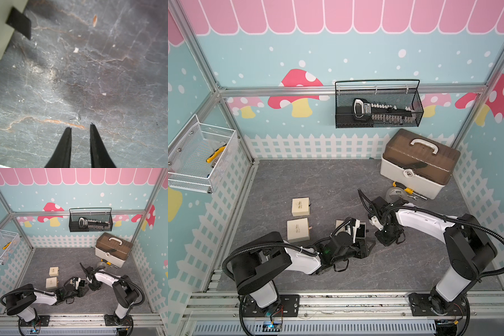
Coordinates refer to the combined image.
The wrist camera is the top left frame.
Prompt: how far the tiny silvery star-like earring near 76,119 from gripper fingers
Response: 2.5 centimetres in a straight line.

